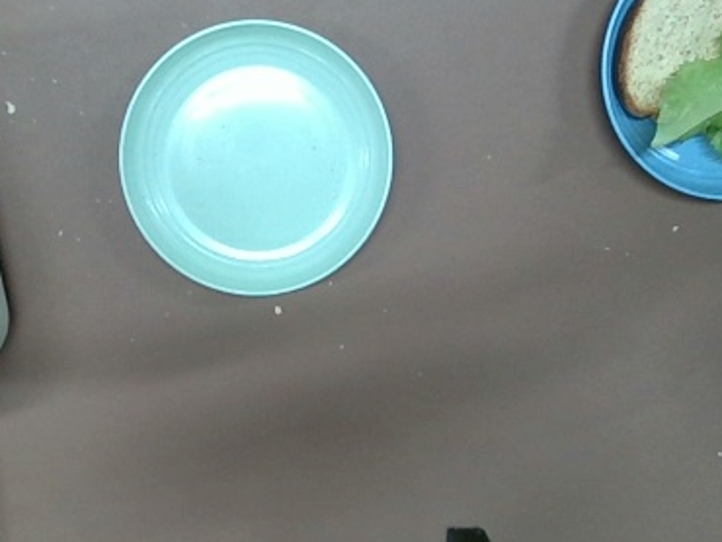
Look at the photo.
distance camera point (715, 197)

59.0 cm

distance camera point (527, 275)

60.6 cm

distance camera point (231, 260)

56.8 cm

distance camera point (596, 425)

63.5 cm

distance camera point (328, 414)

60.8 cm

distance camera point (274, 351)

59.5 cm

